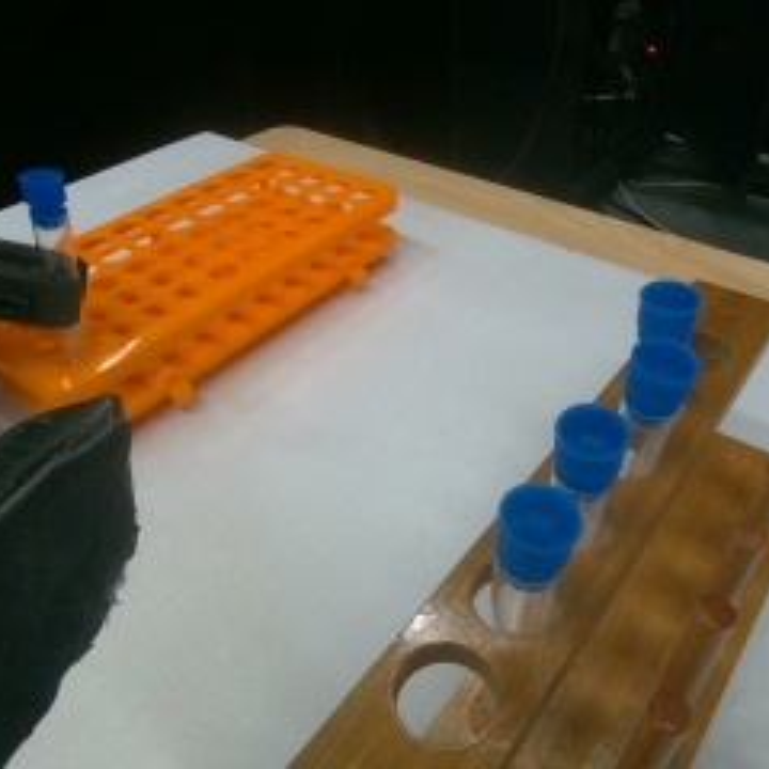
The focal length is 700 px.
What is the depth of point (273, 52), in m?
1.521
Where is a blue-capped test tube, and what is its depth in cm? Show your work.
Position in the image: (539, 523)
Endpoints: (497, 557), (564, 563)
Size in the image = √((564 - 497)² + (563 - 557)²) = 67 px
True size ≈ 1.3 cm
Distance from the camera = focal length · true size / size in the image = 700 · 1.3 / 67 = 13.6 cm
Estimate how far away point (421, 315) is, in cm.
41.2
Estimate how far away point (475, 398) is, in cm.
35.3
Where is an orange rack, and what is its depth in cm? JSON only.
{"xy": [229, 254], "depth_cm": 38.2}
